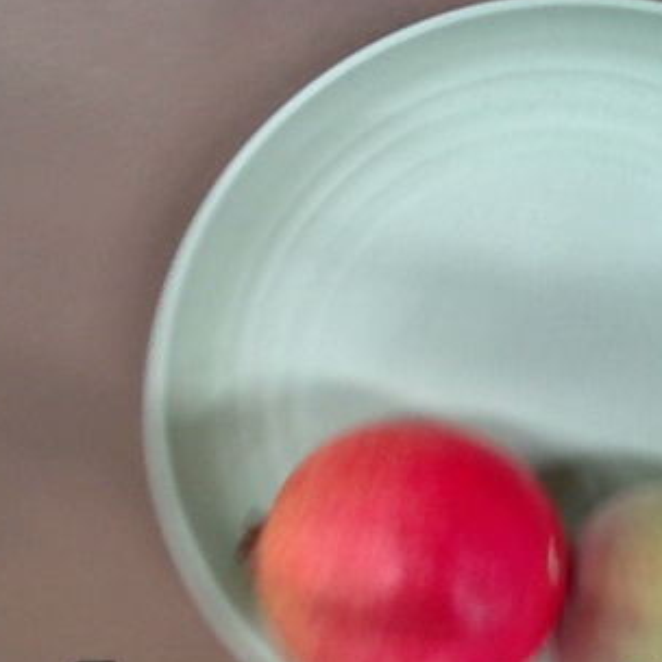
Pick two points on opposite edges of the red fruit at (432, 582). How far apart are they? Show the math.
Real size ≈ 7.6 cm
Endpoints: (281, 488), (538, 648)
Size in pixels = √((538 - 281)² + (648 - 488)²) = 303 px
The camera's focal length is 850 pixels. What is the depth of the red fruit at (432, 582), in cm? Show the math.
Distance from the camera = focal length · real size / size in pixels = 850 · 7.6 / 303 = 21.3 cm
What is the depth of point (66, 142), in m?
0.238
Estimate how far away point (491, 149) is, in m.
0.240
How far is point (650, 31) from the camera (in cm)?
22.4
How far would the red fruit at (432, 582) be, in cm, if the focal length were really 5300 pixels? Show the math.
Distance from the camera = focal length · real size / size in pixels = 5300 · 7.6 / 303 = 132.9 cm
